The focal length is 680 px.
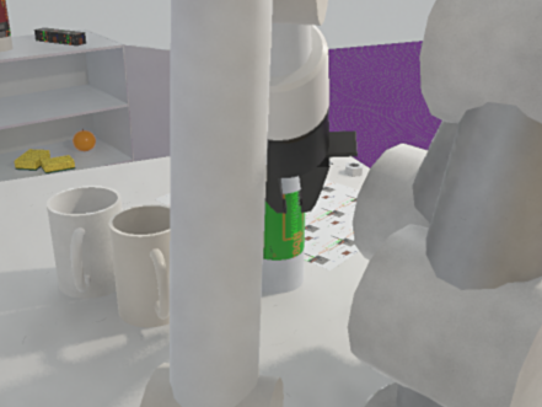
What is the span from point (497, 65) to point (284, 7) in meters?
0.125

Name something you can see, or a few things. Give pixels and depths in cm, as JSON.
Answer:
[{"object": "mug", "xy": [141, 263], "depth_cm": 63.4}]

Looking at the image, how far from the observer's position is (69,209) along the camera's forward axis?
2.410 ft

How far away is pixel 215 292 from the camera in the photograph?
13.96 inches

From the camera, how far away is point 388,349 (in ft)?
1.390

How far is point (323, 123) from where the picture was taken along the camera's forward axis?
0.506 metres

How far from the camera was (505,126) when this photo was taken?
1.260ft

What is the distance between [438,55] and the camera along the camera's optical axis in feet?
1.320

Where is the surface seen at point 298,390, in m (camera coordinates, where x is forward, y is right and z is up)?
(0.578, 0.023, -0.159)

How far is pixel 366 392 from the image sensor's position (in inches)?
22.62

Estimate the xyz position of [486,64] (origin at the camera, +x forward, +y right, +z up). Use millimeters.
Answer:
(382, 123, 79)

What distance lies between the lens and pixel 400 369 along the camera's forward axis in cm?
42.6
